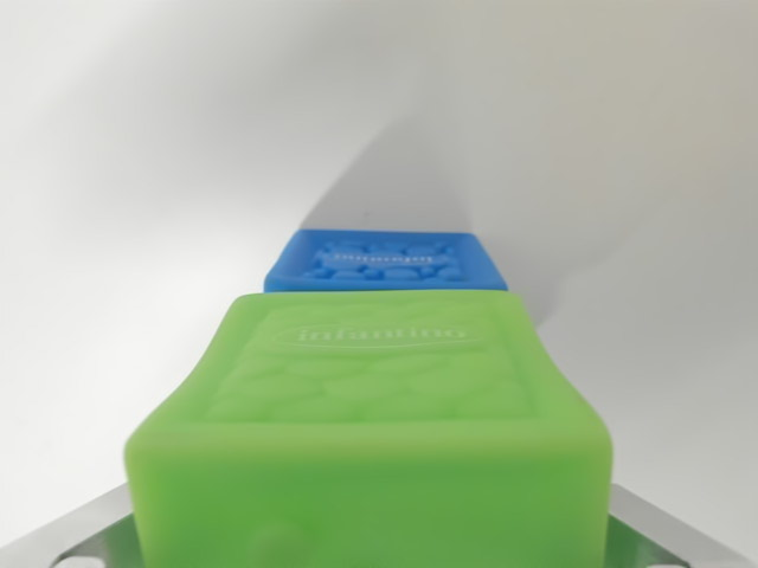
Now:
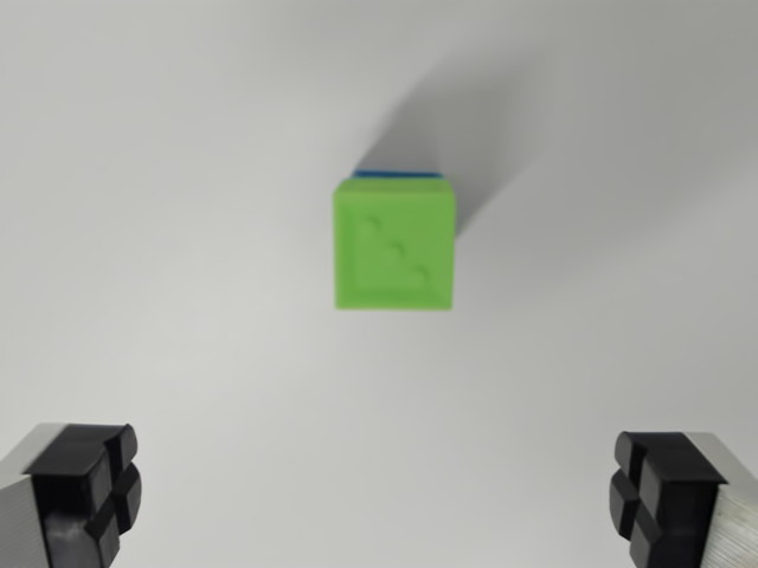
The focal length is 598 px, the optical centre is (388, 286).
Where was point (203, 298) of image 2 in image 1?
[19, 467]
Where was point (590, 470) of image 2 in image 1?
out of view
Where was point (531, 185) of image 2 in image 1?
[655, 256]
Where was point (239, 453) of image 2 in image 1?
out of view
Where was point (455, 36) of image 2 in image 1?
out of view
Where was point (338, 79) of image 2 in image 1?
[261, 44]
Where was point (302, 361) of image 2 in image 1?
out of view
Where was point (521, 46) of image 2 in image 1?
out of view
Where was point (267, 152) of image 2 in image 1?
[121, 193]
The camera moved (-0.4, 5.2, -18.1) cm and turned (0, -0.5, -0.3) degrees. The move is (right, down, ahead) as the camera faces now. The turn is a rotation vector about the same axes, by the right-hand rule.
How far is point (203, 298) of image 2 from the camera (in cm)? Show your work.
Match in image 1: (19, 467)
Lens distortion: small
With the camera's turn undone = (19, 467) rotated by (0, 0.5, 0.3) degrees = (25, 464)
Disparity in x = 25 − 203 = -178 px
Pixels from centre = 25 − 388 = -363 px
Depth = (focal length × move right − pixels from centre × move ahead) / disparity = (598 × (-0.4) − (-363) × (-18.1)) / (-178) = (-239.2 − 6570.3) / (-178) = -6809.5 / (-178) = 38.3 cm
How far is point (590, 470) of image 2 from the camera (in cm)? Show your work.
Match in image 1: out of view, so can't triangulate
Estimated depth ≈ 41.9 cm
